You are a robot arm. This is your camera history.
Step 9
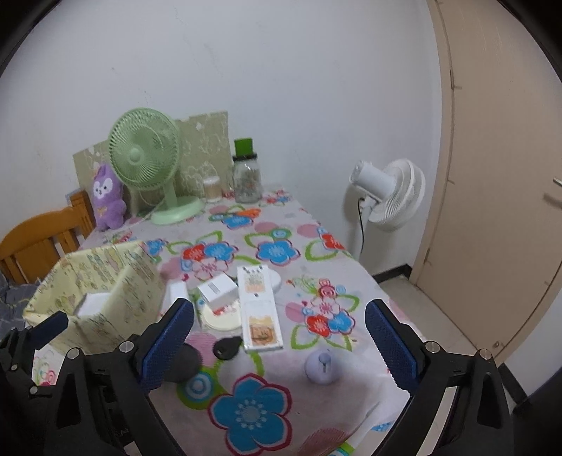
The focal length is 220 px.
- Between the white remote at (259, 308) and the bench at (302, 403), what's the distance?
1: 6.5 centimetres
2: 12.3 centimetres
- 2
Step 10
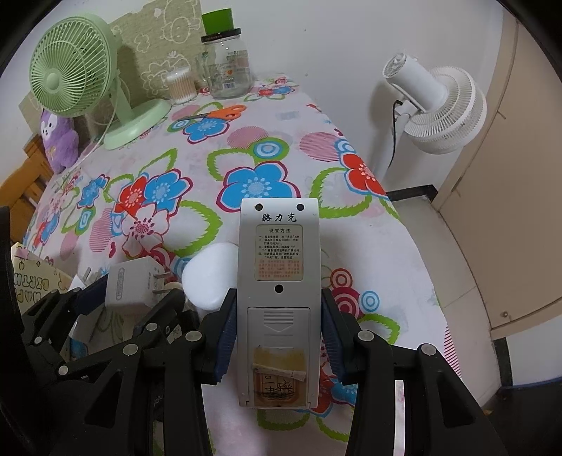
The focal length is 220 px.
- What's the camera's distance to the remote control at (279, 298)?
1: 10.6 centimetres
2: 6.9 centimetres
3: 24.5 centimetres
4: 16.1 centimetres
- 1
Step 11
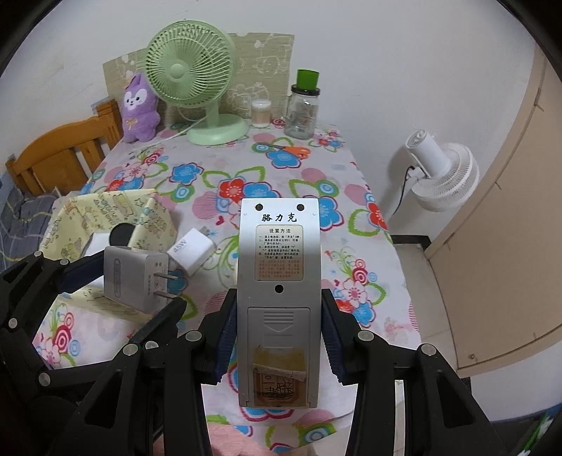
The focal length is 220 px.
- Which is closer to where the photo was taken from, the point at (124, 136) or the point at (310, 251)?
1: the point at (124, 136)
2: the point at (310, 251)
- 2
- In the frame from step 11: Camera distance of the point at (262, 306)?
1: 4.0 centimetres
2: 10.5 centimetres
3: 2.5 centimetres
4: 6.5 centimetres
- 2
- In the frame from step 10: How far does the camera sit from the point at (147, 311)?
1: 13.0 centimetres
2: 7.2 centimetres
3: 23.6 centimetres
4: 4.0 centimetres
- 1
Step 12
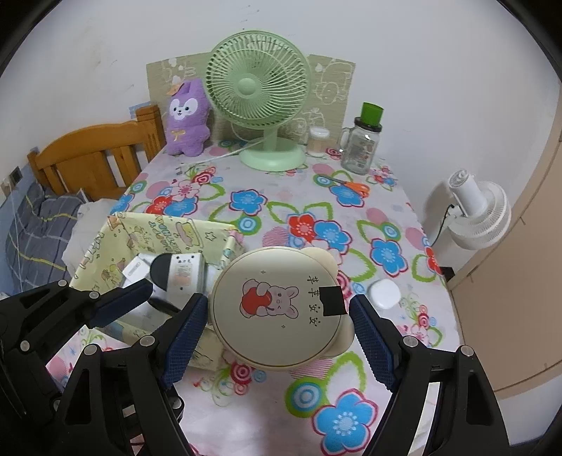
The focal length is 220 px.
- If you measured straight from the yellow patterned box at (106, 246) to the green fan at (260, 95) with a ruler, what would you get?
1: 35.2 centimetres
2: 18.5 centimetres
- 1
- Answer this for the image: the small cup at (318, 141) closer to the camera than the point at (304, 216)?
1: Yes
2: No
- 2
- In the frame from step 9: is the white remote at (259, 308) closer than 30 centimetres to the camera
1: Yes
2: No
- 1
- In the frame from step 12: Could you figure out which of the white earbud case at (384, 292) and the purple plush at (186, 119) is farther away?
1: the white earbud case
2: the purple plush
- 2
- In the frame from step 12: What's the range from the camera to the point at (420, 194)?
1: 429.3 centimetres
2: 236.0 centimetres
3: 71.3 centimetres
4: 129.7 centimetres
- 3
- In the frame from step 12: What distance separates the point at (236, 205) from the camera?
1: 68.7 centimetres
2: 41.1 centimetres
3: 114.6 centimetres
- 2
